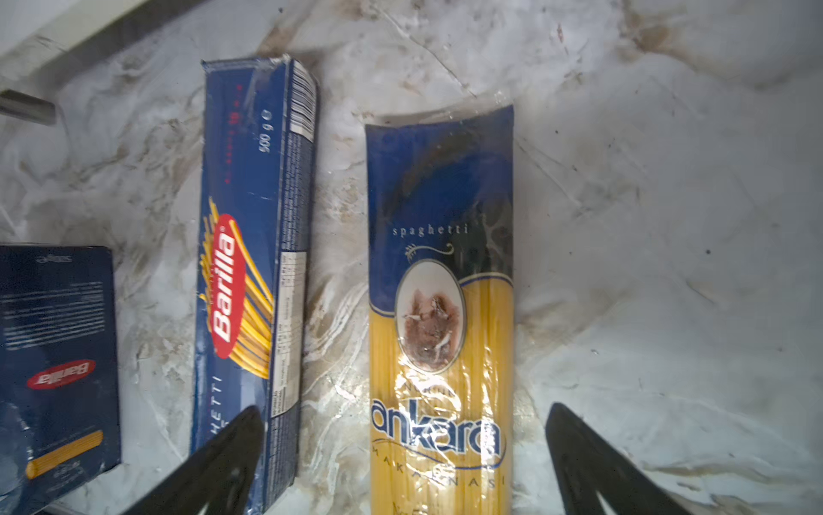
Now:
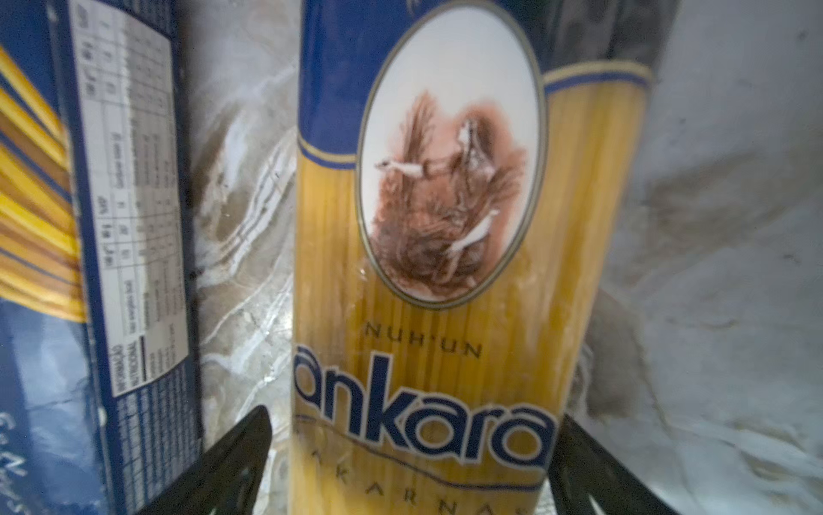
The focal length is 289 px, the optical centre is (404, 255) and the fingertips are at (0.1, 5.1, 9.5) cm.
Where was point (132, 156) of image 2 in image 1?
[291, 305]
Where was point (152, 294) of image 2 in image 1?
[290, 366]
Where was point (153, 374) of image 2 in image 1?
[286, 408]
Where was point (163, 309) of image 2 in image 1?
[292, 374]
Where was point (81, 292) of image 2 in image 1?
[268, 365]
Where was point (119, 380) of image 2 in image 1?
[274, 409]
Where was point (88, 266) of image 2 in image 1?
[272, 353]
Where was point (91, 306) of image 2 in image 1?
[270, 371]
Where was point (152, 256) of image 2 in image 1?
[292, 348]
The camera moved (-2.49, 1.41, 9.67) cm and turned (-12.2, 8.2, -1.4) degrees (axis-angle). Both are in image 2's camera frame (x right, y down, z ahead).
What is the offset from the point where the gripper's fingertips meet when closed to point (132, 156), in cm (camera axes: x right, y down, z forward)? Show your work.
Same point in image 1: (291, 305)
Lens distortion: small
Corrected for the turn = (291, 305) rotated by (12.2, -8.2, 1.4) degrees = (241, 241)
Parallax in x = 241 - 132 = 109 px
Pixels from centre = 241 - 404 = -163 px
Depth = (focal length * move right - pixels from centre * move ahead) / parallax = (289 * (-2.49) - (-163) * 9.67) / 109 = (-719.61 - (-1576.21)) / 109 = 856.6 / 109 = 7.9 cm
Right of the camera ≈ -7.5 cm
Down from the camera ≈ -2.5 cm
From the fingertips = (right, down, depth) - fingertips = (-7.5, -2.5, 7.9) - (0.1, 5.1, 9.5) = (-7.6, -7.6, -1.6) cm
Would the fingertips close on that exact spot? no
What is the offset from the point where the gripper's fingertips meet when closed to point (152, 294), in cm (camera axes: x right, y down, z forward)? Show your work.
Same point in image 1: (290, 366)
Lens distortion: small
Corrected for the turn = (290, 366) rotated by (12.2, -8.2, 1.4) degrees = (245, 302)
Parallax in x = 245 - 152 = 93 px
Pixels from centre = 245 - 404 = -159 px
Depth = (focal length * move right - pixels from centre * move ahead) / parallax = (289 * (-2.49) - (-159) * 9.67) / 93 = (-719.61 - (-1537.53)) / 93 = 817.92 / 93 = 8.8 cm
Right of the camera = (x - centre x) * depth / focal length = (152 - 404) * 8.8 / 289 = -7.7 cm
Down from the camera = (y - centre y) * depth / focal length = (294 - 255) * 8.8 / 289 = 1.2 cm
From the fingertips = (right, down, depth) - fingertips = (-7.7, 1.2, 8.8) - (0.1, 5.1, 9.5) = (-7.8, -3.9, -0.7) cm
Would the fingertips close on that exact spot? no
